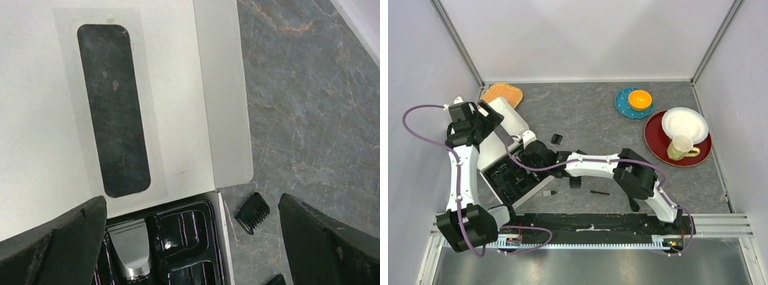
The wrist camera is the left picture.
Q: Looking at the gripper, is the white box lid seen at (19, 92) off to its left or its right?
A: To center on the white box lid seen at (19, 92), the arm must translate left.
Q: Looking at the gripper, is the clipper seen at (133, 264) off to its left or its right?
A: To center on the clipper seen at (133, 264), the arm must translate left.
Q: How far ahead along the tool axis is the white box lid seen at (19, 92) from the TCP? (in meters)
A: Along the tool axis, the white box lid seen at (19, 92) sits beyond the tool tip by 0.114 m.
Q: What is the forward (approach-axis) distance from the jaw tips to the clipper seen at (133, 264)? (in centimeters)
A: The forward distance from the fingertips along the gripper's pointing direction to the clipper seen at (133, 264) is 3.6 cm.
